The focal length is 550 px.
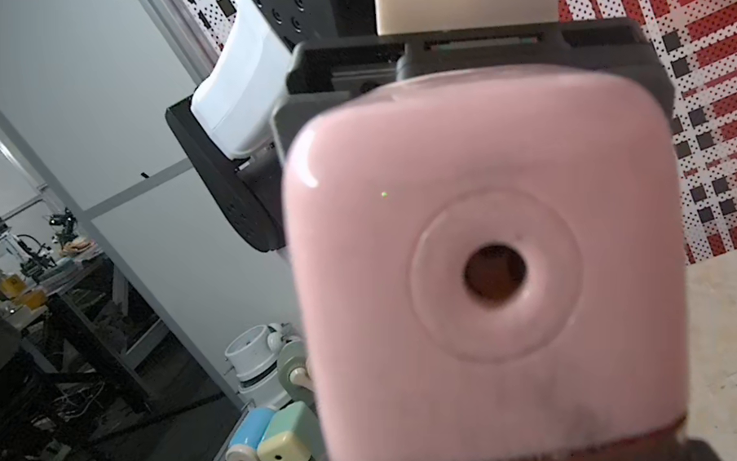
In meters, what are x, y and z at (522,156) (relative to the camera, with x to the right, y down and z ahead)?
(0.019, -0.009, 0.065)

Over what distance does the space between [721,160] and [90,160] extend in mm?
937

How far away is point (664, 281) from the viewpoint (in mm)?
68

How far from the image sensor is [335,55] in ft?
0.47

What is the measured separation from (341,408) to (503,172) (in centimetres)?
3.7

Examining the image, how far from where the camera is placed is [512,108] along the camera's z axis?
66mm

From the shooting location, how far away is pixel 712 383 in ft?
1.70

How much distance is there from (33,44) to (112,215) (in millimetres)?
260

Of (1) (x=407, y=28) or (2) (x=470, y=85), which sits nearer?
(2) (x=470, y=85)

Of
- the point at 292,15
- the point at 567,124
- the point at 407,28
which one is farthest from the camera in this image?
the point at 292,15

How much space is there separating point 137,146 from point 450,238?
3.077 feet

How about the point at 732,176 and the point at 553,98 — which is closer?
the point at 553,98

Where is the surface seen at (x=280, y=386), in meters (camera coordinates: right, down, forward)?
(-0.118, 0.218, 0.924)

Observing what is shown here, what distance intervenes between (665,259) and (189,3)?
0.82 metres

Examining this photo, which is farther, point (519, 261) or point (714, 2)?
point (714, 2)

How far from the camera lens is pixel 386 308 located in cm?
7.3

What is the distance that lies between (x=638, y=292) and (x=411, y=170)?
34 mm

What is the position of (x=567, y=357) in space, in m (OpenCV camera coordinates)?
(0.027, 0.016, 0.070)

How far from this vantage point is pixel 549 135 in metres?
0.07

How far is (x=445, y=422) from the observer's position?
0.247ft

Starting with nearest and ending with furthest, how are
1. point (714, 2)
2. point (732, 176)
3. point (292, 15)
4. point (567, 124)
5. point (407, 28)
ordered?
1. point (567, 124)
2. point (407, 28)
3. point (292, 15)
4. point (714, 2)
5. point (732, 176)

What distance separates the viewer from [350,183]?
2.77 inches

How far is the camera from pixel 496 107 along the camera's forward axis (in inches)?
2.62
